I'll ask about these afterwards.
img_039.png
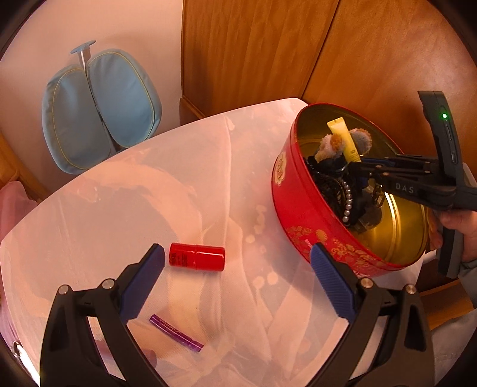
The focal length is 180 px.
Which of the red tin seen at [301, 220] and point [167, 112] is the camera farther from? point [167, 112]
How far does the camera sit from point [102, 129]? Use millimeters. 481 mm
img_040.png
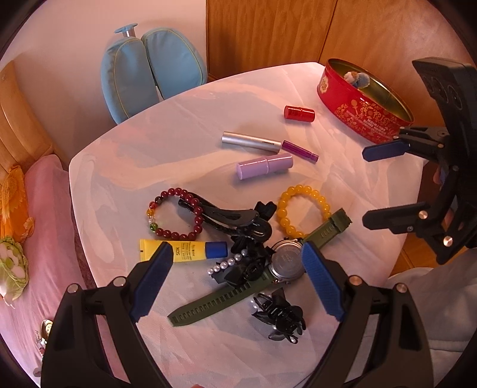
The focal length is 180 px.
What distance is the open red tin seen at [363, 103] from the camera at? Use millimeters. 250 mm
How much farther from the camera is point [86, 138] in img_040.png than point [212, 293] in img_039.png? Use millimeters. 611 mm
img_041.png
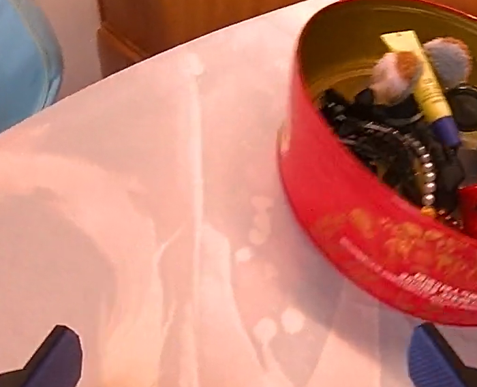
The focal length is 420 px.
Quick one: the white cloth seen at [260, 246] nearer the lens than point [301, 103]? nope
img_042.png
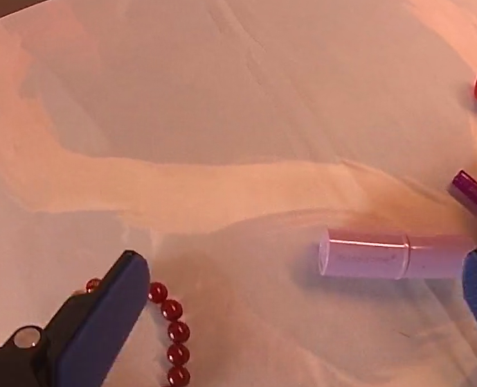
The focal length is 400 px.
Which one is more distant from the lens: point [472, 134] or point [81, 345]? point [472, 134]
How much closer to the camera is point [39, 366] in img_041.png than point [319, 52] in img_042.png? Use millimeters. 145 mm
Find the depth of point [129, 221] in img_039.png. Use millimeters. 190 mm
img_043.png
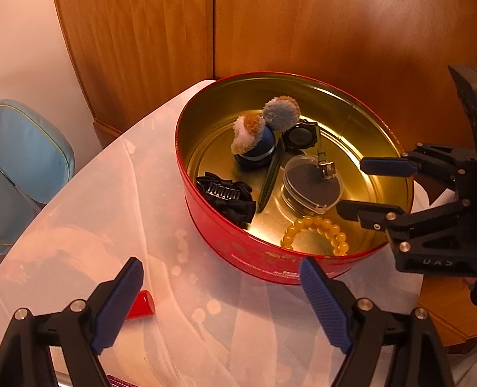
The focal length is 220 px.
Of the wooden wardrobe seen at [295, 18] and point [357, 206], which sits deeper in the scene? the wooden wardrobe seen at [295, 18]
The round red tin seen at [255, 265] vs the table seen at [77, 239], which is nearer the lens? the round red tin
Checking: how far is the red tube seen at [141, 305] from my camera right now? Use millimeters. 164 mm
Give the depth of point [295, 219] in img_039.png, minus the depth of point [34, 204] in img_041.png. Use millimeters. -88 mm
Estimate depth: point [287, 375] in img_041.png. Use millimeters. 213 mm
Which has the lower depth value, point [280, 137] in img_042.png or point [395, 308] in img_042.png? point [395, 308] in img_042.png
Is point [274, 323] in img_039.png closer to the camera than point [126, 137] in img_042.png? yep
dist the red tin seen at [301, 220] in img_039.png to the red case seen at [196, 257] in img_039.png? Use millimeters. 109 mm
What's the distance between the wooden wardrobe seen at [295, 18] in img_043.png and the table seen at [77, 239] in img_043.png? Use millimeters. 451 mm
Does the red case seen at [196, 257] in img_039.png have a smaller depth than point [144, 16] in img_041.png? yep
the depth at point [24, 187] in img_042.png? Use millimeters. 192 mm
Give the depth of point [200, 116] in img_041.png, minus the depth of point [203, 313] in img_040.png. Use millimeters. 172 mm
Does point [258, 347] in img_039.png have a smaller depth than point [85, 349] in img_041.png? yep
